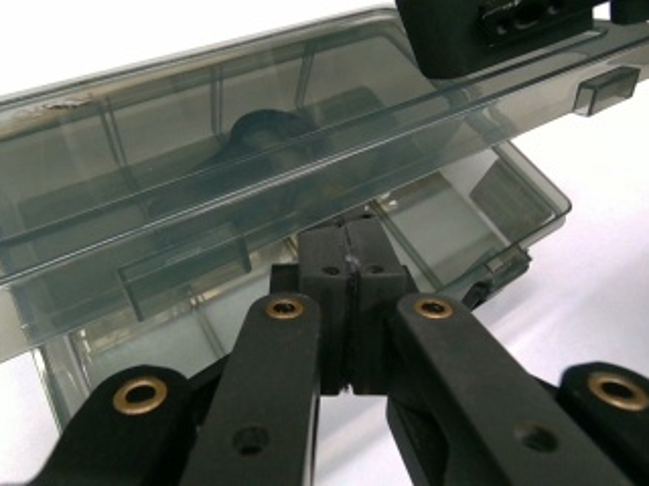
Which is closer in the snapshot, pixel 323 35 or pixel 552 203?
pixel 552 203

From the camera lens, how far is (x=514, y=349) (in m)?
0.19

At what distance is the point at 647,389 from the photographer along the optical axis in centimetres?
6.0

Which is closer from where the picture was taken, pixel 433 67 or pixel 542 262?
pixel 433 67

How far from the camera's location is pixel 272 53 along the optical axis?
0.650 feet

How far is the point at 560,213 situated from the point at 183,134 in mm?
166

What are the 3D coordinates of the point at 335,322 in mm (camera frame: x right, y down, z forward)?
(2, 15, 83)

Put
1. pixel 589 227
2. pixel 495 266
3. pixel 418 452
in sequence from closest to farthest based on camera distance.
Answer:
pixel 418 452 < pixel 495 266 < pixel 589 227

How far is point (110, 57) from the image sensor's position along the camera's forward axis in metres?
0.23

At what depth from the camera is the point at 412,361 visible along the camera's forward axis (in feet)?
0.22

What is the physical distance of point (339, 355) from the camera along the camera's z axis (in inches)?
3.25

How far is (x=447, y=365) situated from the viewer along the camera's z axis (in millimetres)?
61

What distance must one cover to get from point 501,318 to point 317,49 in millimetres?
151

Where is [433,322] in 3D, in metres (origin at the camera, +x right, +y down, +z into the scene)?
(0.017, 0.013, 0.071)

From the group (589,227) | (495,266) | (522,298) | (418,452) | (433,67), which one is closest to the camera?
(418,452)

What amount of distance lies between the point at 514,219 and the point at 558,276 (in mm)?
38

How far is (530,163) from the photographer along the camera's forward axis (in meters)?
0.19

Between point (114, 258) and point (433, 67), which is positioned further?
point (433, 67)

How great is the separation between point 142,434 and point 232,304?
12.4cm

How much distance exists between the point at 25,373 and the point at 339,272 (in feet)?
0.43

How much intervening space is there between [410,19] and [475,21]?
15 millimetres

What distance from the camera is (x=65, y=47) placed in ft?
0.76

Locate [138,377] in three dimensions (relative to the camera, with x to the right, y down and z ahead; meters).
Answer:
(-0.026, 0.019, 0.061)
